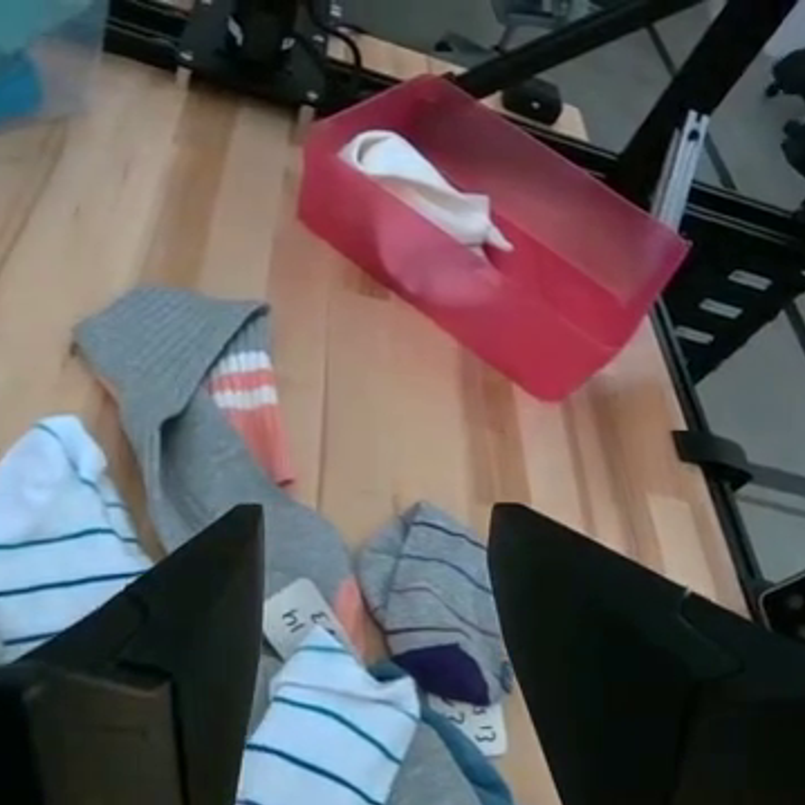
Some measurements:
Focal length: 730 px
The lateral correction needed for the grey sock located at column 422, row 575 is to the right.
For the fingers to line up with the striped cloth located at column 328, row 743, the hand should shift 0.8 cm to the left.
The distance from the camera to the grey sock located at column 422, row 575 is 35.9 cm.
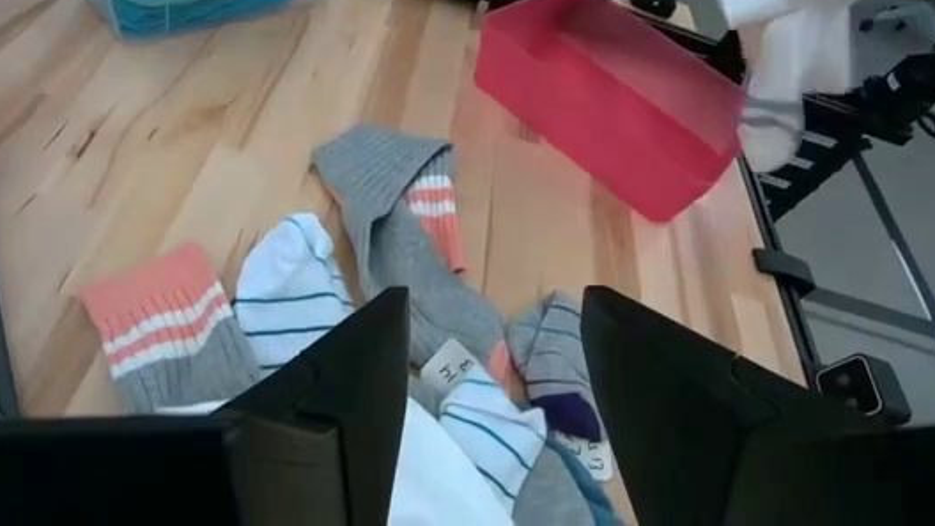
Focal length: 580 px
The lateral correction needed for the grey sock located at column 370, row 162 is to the left.
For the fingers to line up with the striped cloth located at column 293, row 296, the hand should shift 10.8 cm to the left.
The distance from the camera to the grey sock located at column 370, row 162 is 44.0 cm.
